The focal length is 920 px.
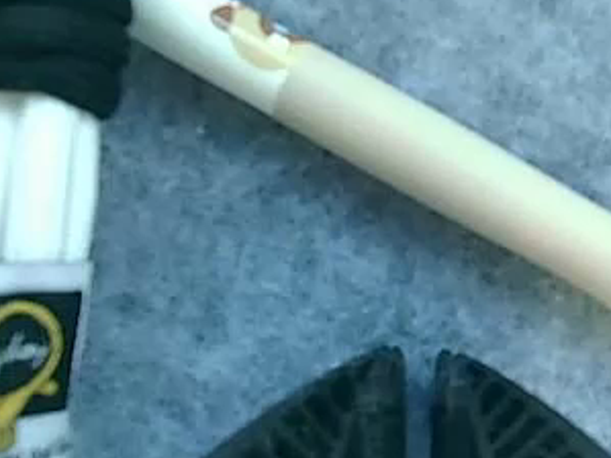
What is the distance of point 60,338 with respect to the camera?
0.105m

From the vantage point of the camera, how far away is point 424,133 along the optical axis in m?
0.111

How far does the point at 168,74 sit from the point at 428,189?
1.51 inches

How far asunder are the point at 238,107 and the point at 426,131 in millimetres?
27

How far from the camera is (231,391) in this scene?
0.126m

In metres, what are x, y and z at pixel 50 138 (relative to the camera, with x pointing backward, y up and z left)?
(-0.104, 0.010, 0.027)

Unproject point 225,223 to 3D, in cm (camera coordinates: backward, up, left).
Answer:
(-12.5, 0.1, 1.0)

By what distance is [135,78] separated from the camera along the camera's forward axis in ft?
0.415

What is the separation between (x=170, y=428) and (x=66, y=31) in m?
0.054

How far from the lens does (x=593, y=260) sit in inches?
4.25

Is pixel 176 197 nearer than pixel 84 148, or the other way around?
pixel 84 148

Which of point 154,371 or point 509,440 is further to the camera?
point 154,371

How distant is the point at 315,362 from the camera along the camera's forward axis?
12.3cm

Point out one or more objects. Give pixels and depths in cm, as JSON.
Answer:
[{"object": "cream-coloured tapered pen", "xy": [464, 189], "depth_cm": 11.2}]

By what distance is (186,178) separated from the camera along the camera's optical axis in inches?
4.96

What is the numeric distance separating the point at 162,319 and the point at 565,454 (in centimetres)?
5.7

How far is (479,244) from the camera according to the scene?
0.119 metres
